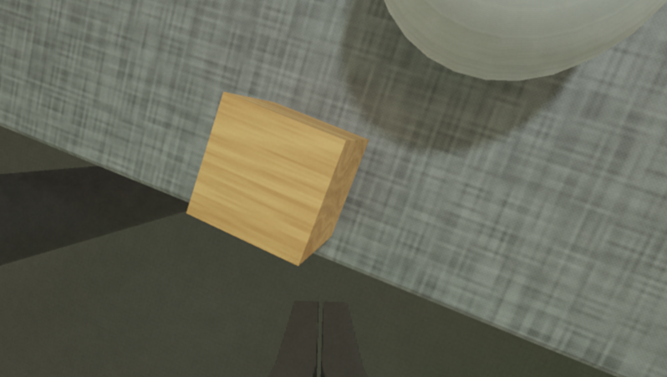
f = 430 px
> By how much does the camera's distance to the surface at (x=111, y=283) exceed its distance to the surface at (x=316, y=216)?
approx. 1.021 m
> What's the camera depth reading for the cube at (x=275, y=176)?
approx. 0.113 m
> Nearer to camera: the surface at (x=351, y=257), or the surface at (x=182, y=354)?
the surface at (x=351, y=257)
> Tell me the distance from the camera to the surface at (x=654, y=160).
approx. 0.123 m
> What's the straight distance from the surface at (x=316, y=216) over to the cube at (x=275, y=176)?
approx. 0.015 m
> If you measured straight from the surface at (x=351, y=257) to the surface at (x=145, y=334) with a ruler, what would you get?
approx. 1.160 m
